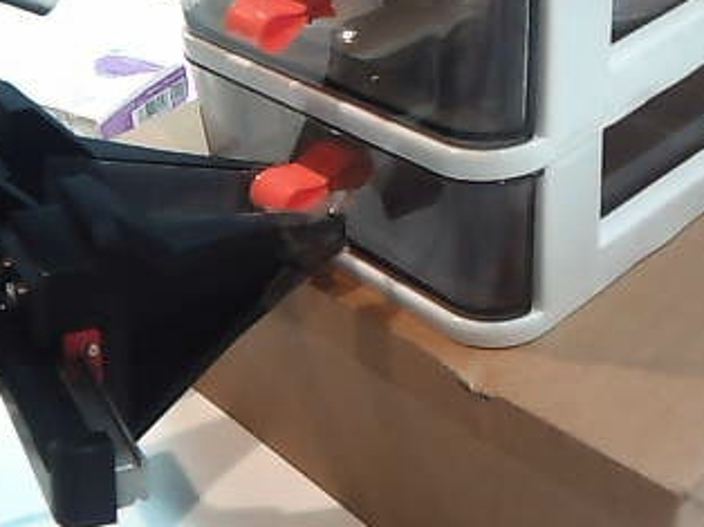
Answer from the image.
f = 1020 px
(1) How much extra distance from the camera does the spot at (169, 104) have compared with the spot at (442, 252)? Report lengths in cm. Round it.
Solution: The extra depth of the spot at (169, 104) over the spot at (442, 252) is 31 centimetres.
(2) What distance is the spot at (330, 39) from the camera at? Report lengths in cm. Round it.
Solution: The estimated depth of the spot at (330, 39) from the camera is 25 centimetres.
(3) Along the viewing direction, how far away is the spot at (613, 496)? Report lengths in cm. Round it.
Solution: Relative to the camera, the spot at (613, 496) sits at a depth of 24 centimetres.
